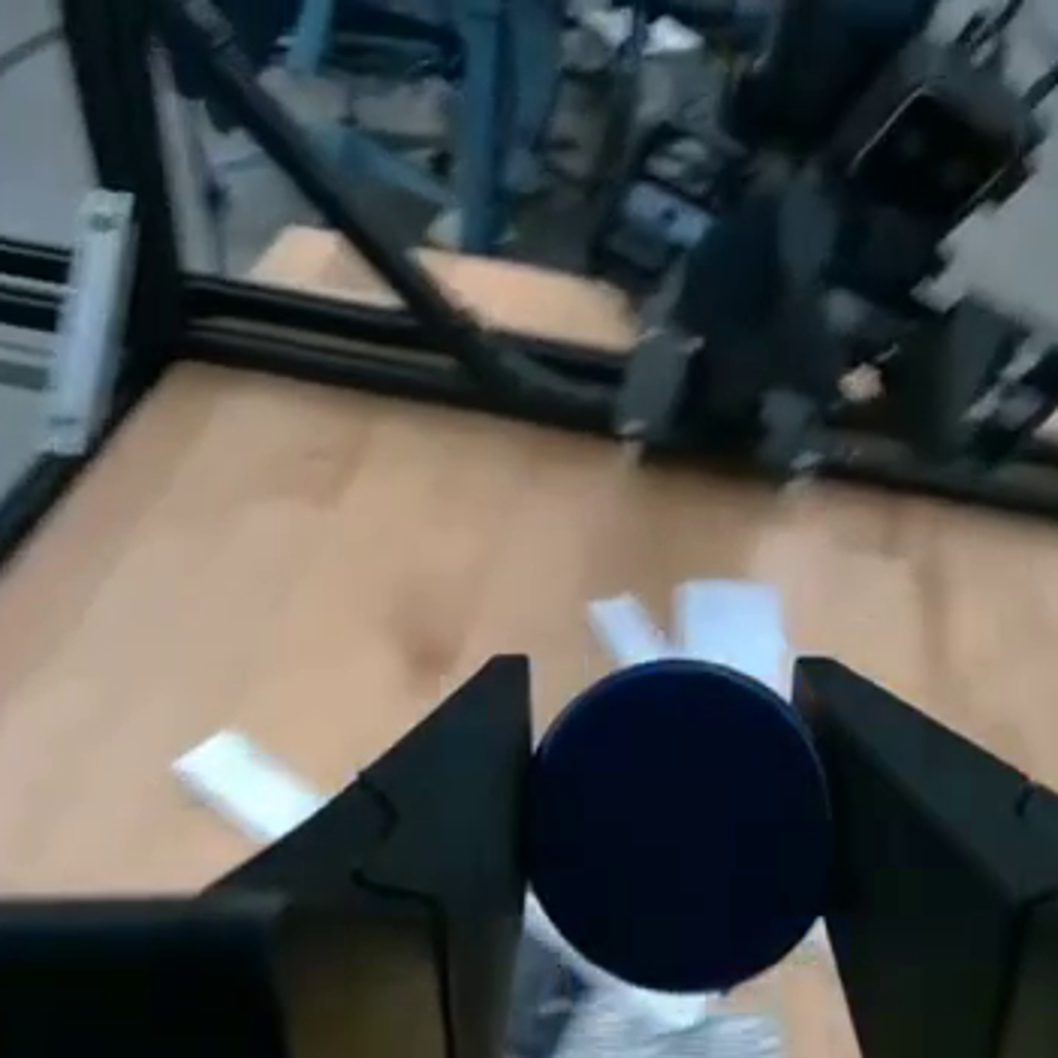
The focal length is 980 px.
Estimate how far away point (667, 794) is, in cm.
8.7
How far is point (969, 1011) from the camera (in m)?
0.07
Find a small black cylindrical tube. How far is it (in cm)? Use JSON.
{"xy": [673, 827], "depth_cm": 8.6}
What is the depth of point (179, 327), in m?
0.62
